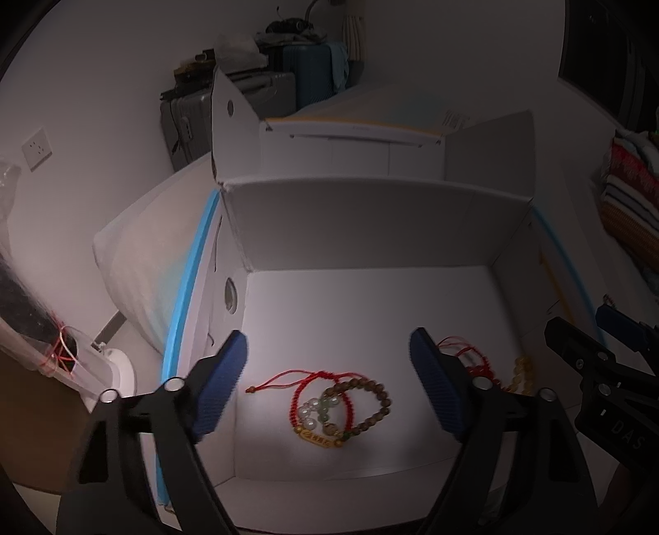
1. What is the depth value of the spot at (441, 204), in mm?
223 mm
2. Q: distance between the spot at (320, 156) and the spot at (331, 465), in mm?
426 mm
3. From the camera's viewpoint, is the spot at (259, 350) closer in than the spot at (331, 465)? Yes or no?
No
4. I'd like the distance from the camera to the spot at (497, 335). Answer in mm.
243 mm
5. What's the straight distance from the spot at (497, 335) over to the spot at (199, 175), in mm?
530 mm
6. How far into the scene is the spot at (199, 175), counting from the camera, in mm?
404 mm
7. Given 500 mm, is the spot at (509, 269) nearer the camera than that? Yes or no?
Yes
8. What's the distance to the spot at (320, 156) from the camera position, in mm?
398 mm
